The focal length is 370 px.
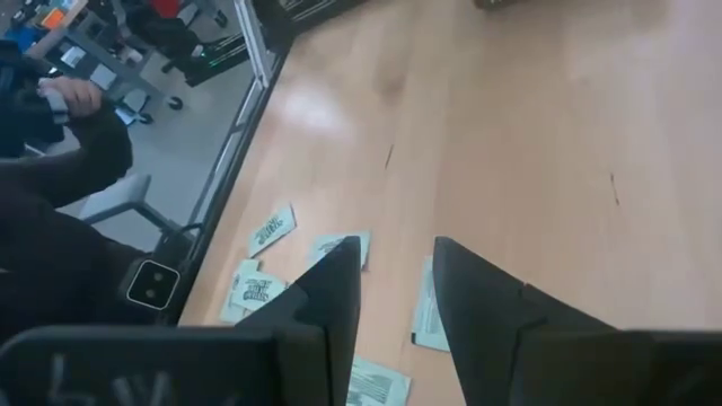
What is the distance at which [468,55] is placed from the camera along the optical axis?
343 mm

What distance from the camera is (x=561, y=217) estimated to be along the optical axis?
223 millimetres

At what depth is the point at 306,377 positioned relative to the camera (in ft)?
0.155

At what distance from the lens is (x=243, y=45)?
0.671 meters

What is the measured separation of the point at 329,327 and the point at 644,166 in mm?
232

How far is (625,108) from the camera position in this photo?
23.5cm

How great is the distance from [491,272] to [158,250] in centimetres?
41.3

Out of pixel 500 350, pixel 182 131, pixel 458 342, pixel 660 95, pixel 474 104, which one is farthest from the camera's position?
pixel 182 131

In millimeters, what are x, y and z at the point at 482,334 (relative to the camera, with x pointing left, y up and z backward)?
(-25, -27, -74)

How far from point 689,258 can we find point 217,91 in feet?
11.708

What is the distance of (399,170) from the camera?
0.319 meters

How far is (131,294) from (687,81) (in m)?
0.486

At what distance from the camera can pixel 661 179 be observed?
0.666 feet

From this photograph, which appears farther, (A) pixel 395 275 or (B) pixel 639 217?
(A) pixel 395 275

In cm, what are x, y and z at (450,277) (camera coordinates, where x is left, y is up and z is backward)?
(-2.3, -1.9, -9.0)

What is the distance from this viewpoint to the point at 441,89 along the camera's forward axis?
0.341 meters

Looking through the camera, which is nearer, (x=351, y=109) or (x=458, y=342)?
(x=458, y=342)

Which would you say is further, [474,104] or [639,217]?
[474,104]

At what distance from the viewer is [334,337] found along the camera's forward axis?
0.216 feet

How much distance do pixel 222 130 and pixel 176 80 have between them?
163.0 centimetres

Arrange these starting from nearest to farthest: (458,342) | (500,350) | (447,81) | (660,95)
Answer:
(500,350), (458,342), (660,95), (447,81)

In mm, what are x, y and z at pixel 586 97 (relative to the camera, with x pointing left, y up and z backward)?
(-160, 72, -254)

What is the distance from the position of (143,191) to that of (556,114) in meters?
0.959
